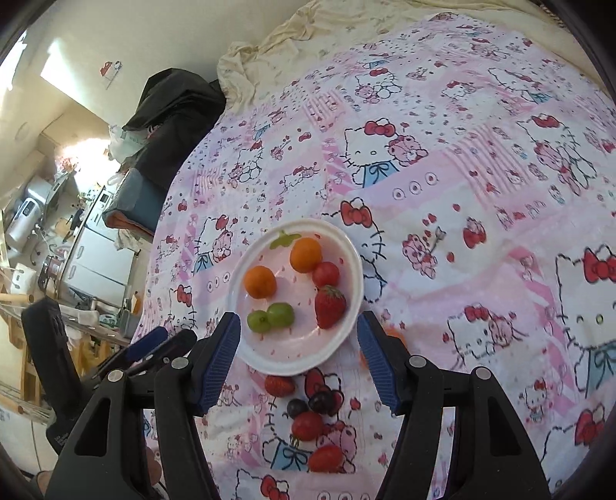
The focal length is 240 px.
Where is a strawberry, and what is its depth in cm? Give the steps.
Pixel: (330, 302)
Opposite edges: (314, 307), (346, 307)
Apparent size = 346 − 314 = 32 px
True size ≈ 3.3 cm
Depth = focal length × true size / apparent size = 240 × 3.3 / 32 = 24.8 cm
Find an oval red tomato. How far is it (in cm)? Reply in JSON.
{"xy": [307, 427], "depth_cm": 18.2}
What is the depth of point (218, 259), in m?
0.38
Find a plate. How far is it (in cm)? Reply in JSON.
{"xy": [287, 351], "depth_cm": 26.3}
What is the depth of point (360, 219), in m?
0.27
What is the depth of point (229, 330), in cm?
10.2
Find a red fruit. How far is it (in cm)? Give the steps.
Pixel: (326, 273)
Opposite edges: (312, 274), (339, 274)
Apparent size = 339 − 312 = 27 px
True size ≈ 3.0 cm
Depth = focal length × true size / apparent size = 240 × 3.0 / 27 = 26.7 cm
